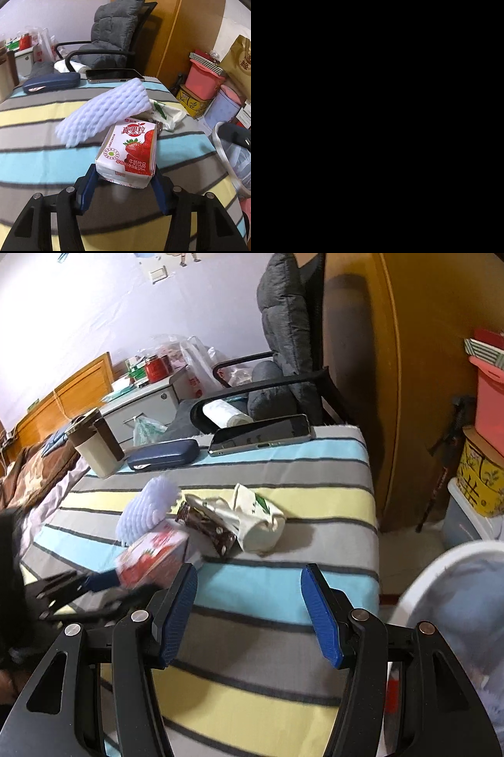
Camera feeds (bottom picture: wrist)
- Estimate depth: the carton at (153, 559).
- Roughly 7.2 inches
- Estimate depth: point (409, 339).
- Roughly 12.8 inches
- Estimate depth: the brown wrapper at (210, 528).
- Roughly 8.3 inches
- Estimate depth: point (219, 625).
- Roughly 6.6 inches
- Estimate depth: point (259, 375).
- Roughly 22.6 inches
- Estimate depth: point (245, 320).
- Roughly 35.2 inches
